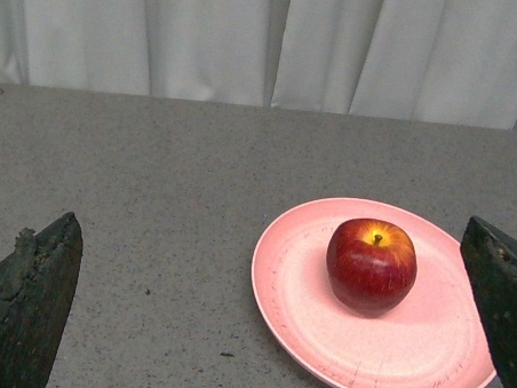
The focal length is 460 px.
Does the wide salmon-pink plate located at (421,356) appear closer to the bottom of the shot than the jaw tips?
yes
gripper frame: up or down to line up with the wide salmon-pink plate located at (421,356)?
down
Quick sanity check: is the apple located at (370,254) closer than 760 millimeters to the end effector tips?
yes
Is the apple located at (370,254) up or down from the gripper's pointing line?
down
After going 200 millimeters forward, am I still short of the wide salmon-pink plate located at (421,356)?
no
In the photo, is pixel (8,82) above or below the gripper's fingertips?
above
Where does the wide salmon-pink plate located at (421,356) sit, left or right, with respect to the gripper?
right
